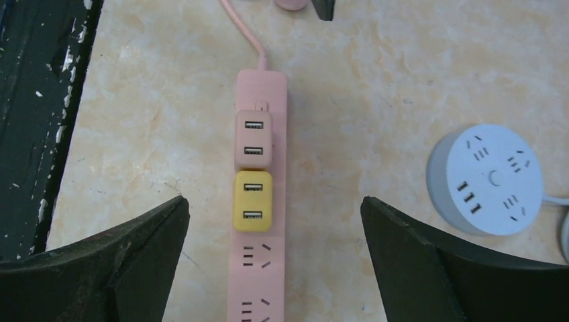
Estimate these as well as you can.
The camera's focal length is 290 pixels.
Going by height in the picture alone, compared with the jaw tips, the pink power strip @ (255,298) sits lower.
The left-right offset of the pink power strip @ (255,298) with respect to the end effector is 2 centimeters to the left.
